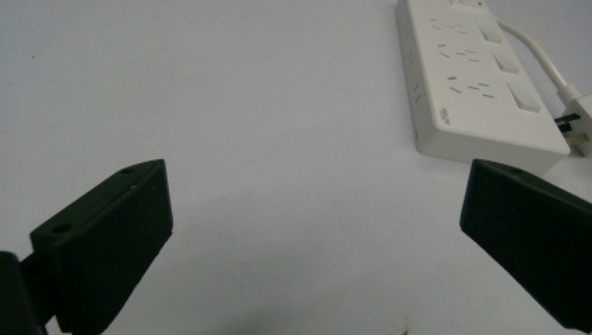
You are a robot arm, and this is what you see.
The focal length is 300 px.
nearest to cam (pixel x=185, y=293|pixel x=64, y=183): pixel x=185, y=293
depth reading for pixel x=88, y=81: 197 mm
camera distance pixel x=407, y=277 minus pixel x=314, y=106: -65 mm
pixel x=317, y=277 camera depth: 142 mm
